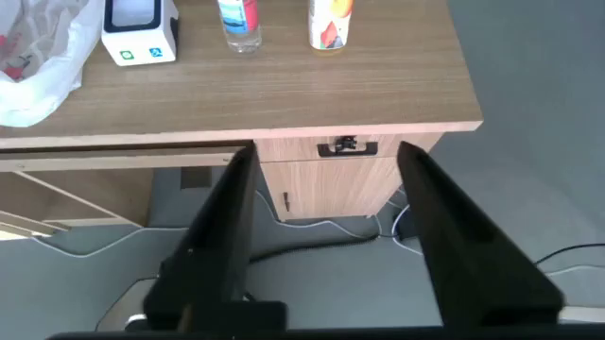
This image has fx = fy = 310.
What's the camera's distance to the surface at (43, 311)? [inches] A rough figure will do. Return JSON.
Answer: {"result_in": 41}
What's the length of the vector from the surface at (63, 262) to the surface at (30, 305)? [inches] A rough figure will do. Return JSON.
Answer: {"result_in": 6}
Quick one: depth of the surface at (349, 281)? [inches] A rough figure will do. Return JSON.
Answer: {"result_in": 43}
Determine whether the surface at (63, 262) is positioned at a distance of less than 72 in from the camera. Return JSON.
Answer: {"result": true}
The surface at (30, 305): more than 65 in from the lens or not? Return JSON.
Answer: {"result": false}
